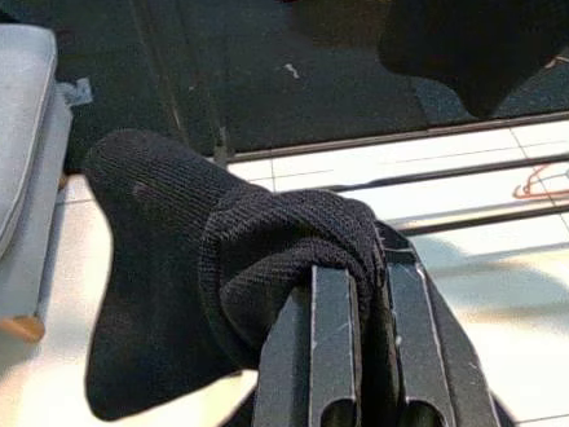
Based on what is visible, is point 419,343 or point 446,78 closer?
point 419,343

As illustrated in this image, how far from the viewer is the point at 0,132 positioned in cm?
75.1

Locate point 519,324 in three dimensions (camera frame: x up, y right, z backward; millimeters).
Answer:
(-185, 393, -875)

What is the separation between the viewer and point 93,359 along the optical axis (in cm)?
17.2

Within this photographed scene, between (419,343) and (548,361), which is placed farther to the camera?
(548,361)

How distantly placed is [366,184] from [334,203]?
1000 millimetres

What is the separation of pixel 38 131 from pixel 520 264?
2.759 ft

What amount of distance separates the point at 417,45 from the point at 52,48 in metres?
0.632

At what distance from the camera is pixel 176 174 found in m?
0.135

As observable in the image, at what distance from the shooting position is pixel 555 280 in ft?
3.020

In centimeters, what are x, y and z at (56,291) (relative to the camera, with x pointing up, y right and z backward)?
(-13.8, -40.6, -97.9)

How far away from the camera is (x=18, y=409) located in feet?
2.809

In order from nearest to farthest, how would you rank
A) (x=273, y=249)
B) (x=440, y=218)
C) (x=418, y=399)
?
(x=418, y=399), (x=273, y=249), (x=440, y=218)

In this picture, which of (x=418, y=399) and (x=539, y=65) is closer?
(x=418, y=399)

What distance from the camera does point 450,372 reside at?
0.227ft

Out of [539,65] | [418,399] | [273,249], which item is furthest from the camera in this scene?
[539,65]

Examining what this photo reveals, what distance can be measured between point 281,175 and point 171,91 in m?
0.554

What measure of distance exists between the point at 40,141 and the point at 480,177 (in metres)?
0.829

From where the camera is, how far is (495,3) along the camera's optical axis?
576mm

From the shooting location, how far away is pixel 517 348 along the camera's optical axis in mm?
849

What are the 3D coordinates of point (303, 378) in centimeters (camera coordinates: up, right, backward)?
(-2.0, 0.2, -6.7)

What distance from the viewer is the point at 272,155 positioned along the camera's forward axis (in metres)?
1.155
